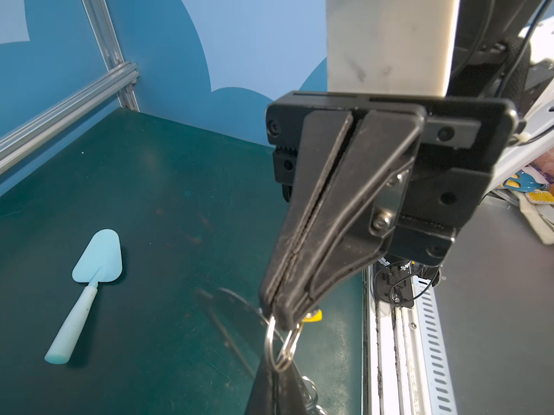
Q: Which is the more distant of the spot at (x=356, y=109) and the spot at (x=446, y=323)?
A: spot at (x=446, y=323)
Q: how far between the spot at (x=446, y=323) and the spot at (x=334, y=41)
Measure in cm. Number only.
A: 49.2
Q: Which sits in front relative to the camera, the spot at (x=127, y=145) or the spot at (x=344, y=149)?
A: spot at (x=344, y=149)
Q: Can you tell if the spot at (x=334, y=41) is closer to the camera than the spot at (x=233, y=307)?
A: Yes
